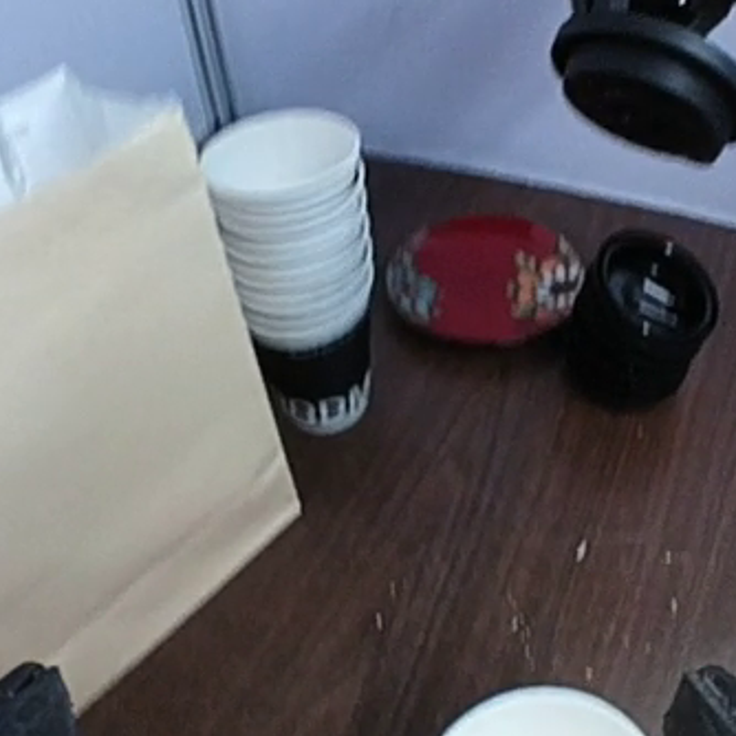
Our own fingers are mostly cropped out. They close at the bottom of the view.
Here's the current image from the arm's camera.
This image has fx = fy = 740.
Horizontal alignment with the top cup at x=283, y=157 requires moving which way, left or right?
Left

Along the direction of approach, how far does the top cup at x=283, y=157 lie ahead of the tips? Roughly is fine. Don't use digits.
Thirty-four centimetres

